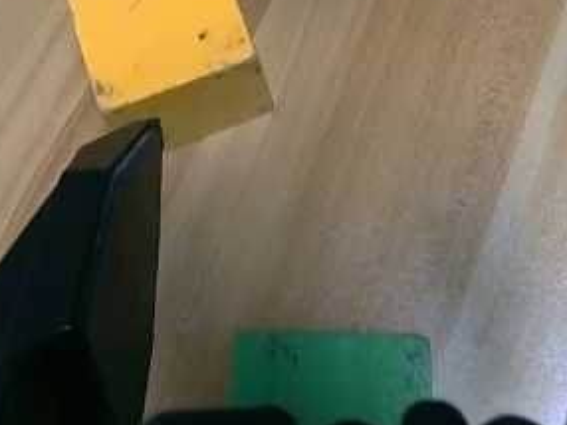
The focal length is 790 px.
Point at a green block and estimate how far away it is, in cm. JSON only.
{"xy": [330, 378], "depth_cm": 15.4}
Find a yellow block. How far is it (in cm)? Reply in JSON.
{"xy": [165, 44], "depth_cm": 19.1}
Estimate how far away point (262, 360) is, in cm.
15.7
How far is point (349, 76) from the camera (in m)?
0.223
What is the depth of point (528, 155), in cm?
20.9
